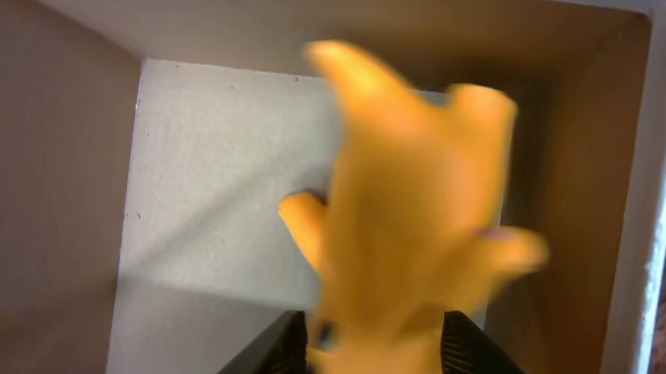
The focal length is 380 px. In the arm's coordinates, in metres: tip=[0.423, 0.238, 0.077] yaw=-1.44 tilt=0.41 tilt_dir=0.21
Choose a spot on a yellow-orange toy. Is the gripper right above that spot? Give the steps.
Yellow-orange toy: at (412, 255)
Spot straight below the gripper: (368, 311)
Gap right in the picture ≈ 0.013 m
Gap up in the picture ≈ 0.017 m
Picture right, in the arm's axes = (cos(yaw), sin(yaw)) = (cos(-1.44), sin(-1.44)) = (0.130, -0.991)
Picture up, in the arm's axes = (-sin(yaw), cos(yaw)) = (0.991, 0.130)
Move = gap right × picture right + gap up × picture up = 0.013 × (0.130, -0.991) + 0.017 × (0.991, 0.130) = (0.019, -0.011) m
New position = tip + move = (0.423, 0.238) + (0.019, -0.011) = (0.442, 0.227) m
Distance to move = √(0.019² + (-0.011)²) = 0.022 m
Lined up (within 0.02 m)? 0.022 ≥ 0.02, so no
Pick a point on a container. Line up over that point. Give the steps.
Container: at (170, 118)
Spot straight below the gripper: (368, 311)
Gap right in the picture ≈ -0.101 m
Gap up in the picture ≈ 0.072 m
Picture right, in the arm's axes = (cos(yaw), sin(yaw)) = (cos(-1.44), sin(-1.44)) = (0.130, -0.991)
Picture up, in the arm's axes = (-sin(yaw), cos(yaw)) = (0.991, 0.130)
Move = gap right × picture right + gap up × picture up = -0.101 × (0.130, -0.991) + 0.072 × (0.991, 0.130) = (0.058, 0.109) m
New position = tip + move = (0.423, 0.238) + (0.058, 0.109) = (0.481, 0.347) m
Distance to move = √(0.058² + 0.109²) = 0.123 m
Lined up before moving (within 0.02 m)? 0.123 ≥ 0.02, so no
